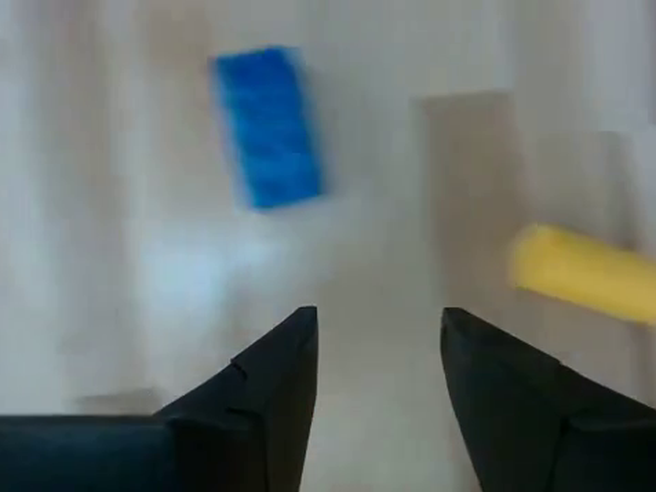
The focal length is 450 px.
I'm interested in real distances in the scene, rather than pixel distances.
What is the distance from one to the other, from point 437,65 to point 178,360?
7.08 inches

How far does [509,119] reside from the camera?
20.8cm

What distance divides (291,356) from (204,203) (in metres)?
0.14

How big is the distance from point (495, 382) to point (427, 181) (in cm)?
14.3

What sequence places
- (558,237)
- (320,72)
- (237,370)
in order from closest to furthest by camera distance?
(237,370) < (558,237) < (320,72)

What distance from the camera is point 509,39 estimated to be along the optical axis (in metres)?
0.21

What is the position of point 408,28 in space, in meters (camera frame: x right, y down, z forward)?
(0.037, -0.101, 0.206)

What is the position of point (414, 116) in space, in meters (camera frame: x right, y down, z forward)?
(0.040, -0.060, 0.206)

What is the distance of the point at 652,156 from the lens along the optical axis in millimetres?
211

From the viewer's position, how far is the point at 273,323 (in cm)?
20.4

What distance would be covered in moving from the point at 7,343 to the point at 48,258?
42mm

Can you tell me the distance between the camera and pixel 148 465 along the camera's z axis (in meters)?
0.04

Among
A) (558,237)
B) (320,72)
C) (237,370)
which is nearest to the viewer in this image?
(237,370)

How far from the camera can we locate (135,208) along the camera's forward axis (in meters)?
0.20

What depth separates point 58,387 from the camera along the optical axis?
0.655 ft

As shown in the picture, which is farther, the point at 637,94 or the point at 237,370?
the point at 637,94

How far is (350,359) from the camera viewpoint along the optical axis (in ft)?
0.67

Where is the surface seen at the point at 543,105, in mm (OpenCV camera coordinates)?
(103, -67, 208)

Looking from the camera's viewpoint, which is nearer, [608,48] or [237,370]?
[237,370]

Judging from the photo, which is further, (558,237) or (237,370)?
(558,237)

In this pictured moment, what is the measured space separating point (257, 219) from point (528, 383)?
155 millimetres

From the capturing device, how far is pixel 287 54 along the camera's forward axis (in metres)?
0.18

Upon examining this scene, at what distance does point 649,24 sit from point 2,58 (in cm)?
30.0
